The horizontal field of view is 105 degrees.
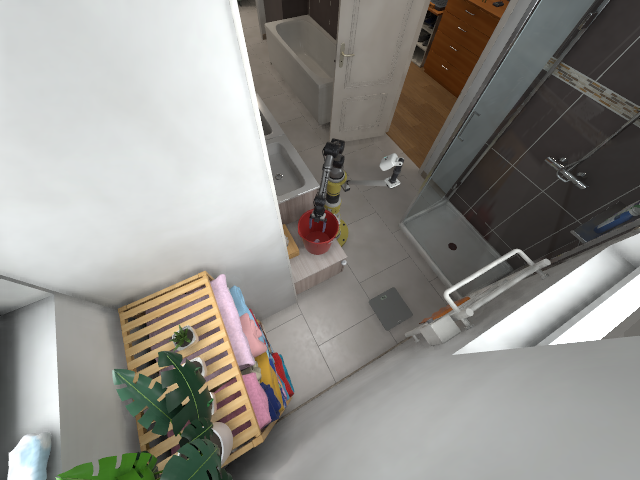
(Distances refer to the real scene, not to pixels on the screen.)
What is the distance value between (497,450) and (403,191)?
2830 mm

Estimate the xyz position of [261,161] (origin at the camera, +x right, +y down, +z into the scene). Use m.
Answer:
(-0.171, -0.229, 0.715)

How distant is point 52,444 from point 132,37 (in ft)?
2.870

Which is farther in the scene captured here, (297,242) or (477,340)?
(297,242)

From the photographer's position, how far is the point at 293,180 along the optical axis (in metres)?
1.888

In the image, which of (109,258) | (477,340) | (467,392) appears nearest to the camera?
(467,392)

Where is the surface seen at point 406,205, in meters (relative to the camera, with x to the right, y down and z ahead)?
(0.988, -0.394, 2.799)

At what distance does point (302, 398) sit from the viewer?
1.903 m

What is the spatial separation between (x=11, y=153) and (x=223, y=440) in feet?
2.602

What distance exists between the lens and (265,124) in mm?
2112

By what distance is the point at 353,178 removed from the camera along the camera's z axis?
116.69 inches

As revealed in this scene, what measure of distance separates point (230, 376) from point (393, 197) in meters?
2.514

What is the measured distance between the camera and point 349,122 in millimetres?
2999

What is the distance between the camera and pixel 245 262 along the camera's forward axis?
116.1cm

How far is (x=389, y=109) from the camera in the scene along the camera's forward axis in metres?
2.984

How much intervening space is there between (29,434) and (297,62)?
375.4cm

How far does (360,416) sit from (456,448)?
1.582 feet

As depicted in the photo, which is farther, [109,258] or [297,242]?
[297,242]

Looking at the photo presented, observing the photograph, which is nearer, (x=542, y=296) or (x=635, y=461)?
(x=635, y=461)

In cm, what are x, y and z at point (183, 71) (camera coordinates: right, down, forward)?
(-25.3, -31.2, 45.4)

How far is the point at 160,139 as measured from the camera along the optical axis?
20.89 inches

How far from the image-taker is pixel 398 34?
2.286 metres

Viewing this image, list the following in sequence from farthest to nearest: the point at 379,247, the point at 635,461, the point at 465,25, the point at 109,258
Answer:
the point at 465,25 > the point at 379,247 > the point at 109,258 > the point at 635,461
